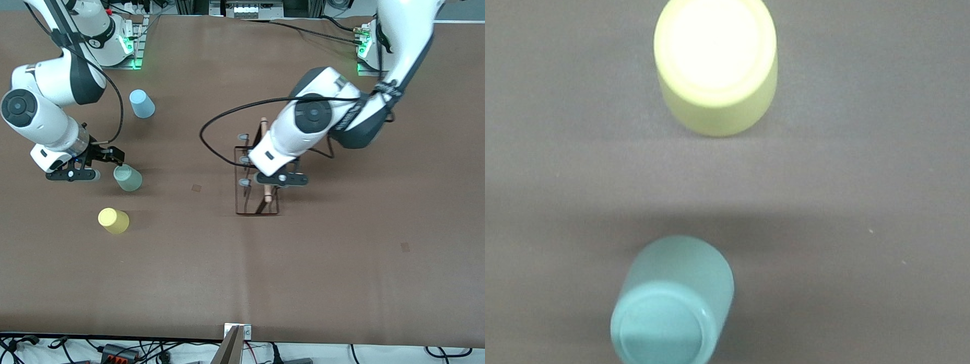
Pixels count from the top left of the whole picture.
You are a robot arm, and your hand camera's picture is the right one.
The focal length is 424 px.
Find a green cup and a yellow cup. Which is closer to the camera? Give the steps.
Green cup: at (672, 323), depth ≈ 21.8 cm
Yellow cup: at (717, 53), depth ≈ 19.2 cm
Depths: 19.2 < 21.8
Closer: yellow cup
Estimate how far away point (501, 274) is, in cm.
30.5
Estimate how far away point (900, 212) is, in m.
0.284
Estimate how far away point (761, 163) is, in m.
0.282
